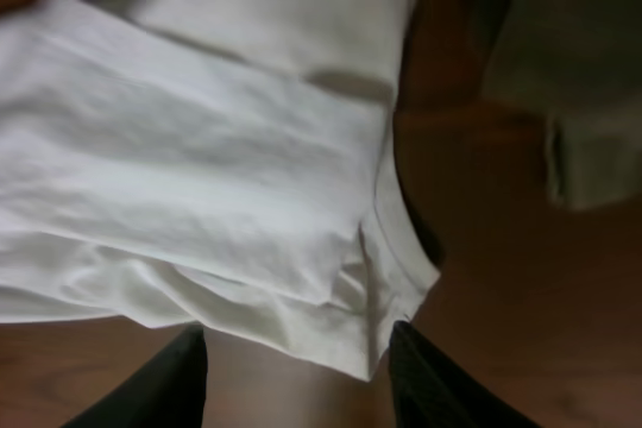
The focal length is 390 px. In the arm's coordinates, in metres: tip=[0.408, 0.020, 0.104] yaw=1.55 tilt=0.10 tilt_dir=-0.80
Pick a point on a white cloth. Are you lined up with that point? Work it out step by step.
White cloth: pixel (149, 174)
Going straight down, the gripper lands at: (311, 192)
Offset right in the picture ≈ -0.073 m
Offset up in the picture ≈ 0.006 m
Picture right, in the arm's axes = (cos(yaw), sin(yaw)) = (cos(1.55), sin(1.55)) = (0.021, 1.000)
Picture up, in the arm's axes = (-sin(yaw), cos(yaw)) = (-1.000, 0.021)
Move = offset right · picture right + offset up · picture up = -0.073 · (0.021, 1.000) + 0.006 · (-1.000, 0.021) = (-0.008, -0.073) m
Goal = tip + move = (0.408, 0.020) + (-0.008, -0.073) = (0.400, -0.053) m
Distance to move = √((-0.008)² + (-0.073)²) = 0.073 m
Lined up (within 0.02 m)? 0.073 ≥ 0.02, so no
